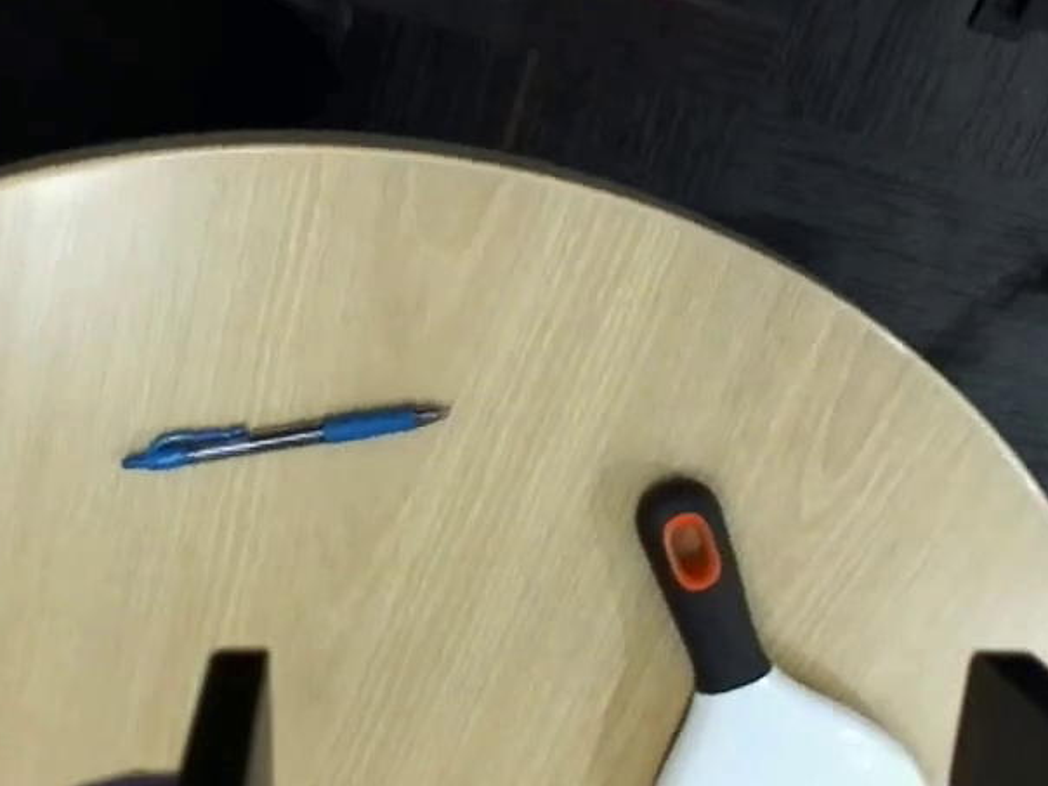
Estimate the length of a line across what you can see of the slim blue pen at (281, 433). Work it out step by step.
Actual span ≈ 13.9 cm
Endpoints: (124, 458), (446, 408)
Span in the image = √((446 - 124)² + (458 - 408)²) = 326 px
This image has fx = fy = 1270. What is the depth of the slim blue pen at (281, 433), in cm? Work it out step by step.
Distance = focal length × actual span / span in the image = 1270 × 13.9 / 326 = 54.2 cm
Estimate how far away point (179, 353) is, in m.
0.524
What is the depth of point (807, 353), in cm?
53.8
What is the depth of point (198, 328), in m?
0.519
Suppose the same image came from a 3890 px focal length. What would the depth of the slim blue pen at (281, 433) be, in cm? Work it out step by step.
Distance = focal length × actual span / span in the image = 3890 × 13.9 / 326 = 165.9 cm
